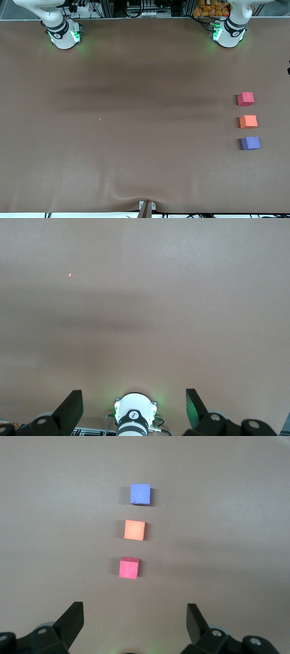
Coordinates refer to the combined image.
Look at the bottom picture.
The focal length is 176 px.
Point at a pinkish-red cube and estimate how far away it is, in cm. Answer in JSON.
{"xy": [128, 568], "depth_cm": 59.5}
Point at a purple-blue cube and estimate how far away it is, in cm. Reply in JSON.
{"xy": [141, 494], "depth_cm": 55.3}
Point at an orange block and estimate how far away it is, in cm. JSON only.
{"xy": [135, 530], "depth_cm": 57.8}
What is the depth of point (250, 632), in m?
0.692
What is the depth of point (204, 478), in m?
0.595
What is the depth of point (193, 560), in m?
0.645
